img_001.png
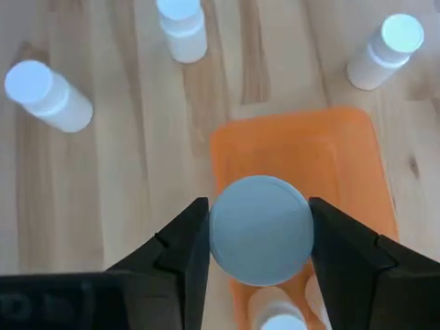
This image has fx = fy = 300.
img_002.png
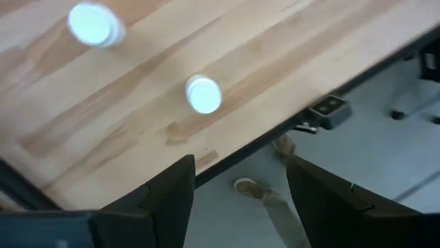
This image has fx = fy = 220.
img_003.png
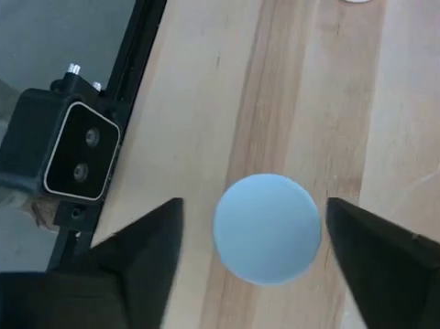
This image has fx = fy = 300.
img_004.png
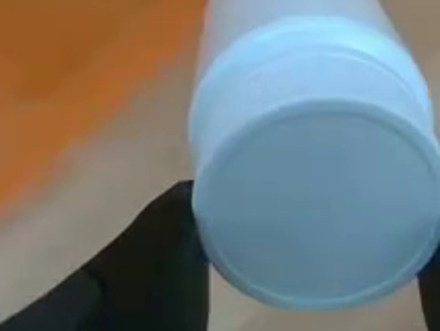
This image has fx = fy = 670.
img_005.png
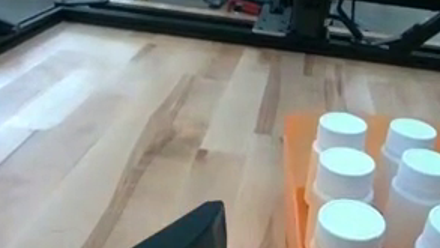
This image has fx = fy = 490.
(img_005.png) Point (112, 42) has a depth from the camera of 68 centimetres.
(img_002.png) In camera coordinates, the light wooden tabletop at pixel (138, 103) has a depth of 31 centimetres.
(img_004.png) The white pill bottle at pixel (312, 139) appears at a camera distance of 9 centimetres.
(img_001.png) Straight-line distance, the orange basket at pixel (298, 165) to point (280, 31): 15 centimetres.
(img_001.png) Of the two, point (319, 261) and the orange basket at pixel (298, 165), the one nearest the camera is point (319, 261).
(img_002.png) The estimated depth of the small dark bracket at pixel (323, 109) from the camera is 34 centimetres.
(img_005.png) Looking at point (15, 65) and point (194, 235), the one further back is point (15, 65).
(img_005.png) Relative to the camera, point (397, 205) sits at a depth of 31 centimetres.
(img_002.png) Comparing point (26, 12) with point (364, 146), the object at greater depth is point (364, 146).
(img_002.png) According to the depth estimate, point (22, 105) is 28 centimetres from the camera.
